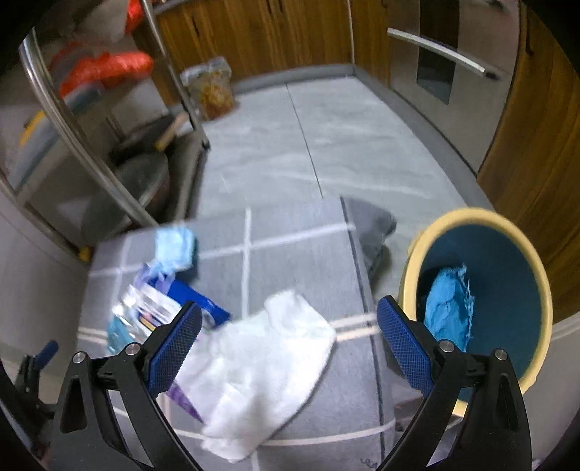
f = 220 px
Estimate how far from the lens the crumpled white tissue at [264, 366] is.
Around 7.4in.
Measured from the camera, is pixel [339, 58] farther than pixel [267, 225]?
Yep.
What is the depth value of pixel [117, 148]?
Around 25.7in.
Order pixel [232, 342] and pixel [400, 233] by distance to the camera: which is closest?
Pixel [232, 342].
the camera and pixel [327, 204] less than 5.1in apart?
Nope.
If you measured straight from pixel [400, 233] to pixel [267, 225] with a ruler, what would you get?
Around 15.1in.
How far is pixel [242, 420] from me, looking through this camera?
Around 6.3in.
